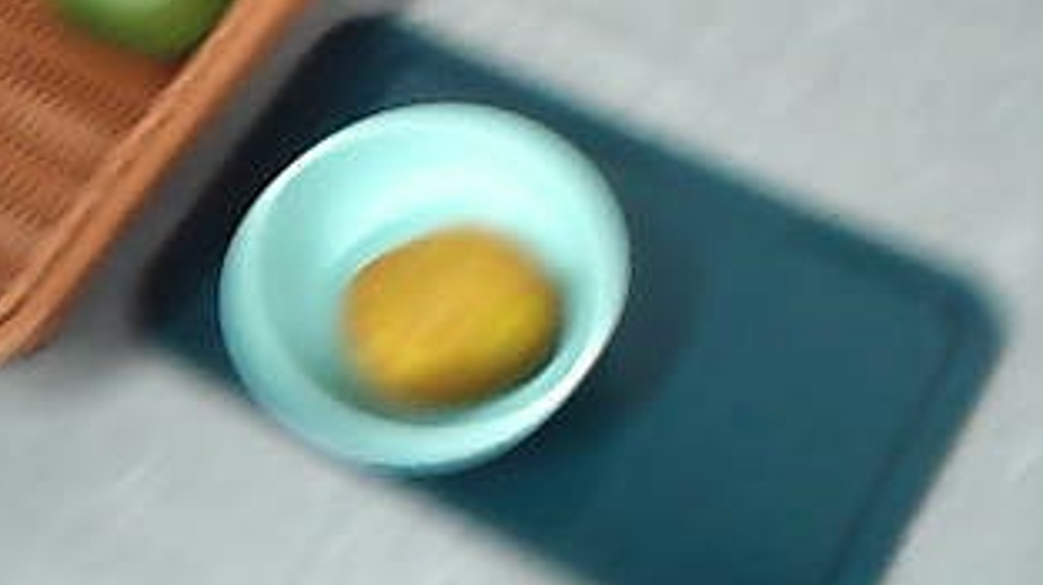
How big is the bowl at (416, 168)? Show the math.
Physical size ≈ 12.7 cm
Opposite edges: (303, 435), (547, 130)
Apparent size = √((547 − 303)² + (435 − 130)²) = 391 px
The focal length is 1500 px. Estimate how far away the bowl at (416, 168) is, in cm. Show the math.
Depth = focal length × physical size / apparent size = 1500 × 12.7 / 391 = 48.7 cm
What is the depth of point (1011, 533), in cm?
48.1
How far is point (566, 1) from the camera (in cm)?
57.6
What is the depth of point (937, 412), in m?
0.49
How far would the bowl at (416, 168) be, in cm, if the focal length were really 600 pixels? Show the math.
Depth = focal length × physical size / apparent size = 600 × 12.7 / 391 = 19.5 cm
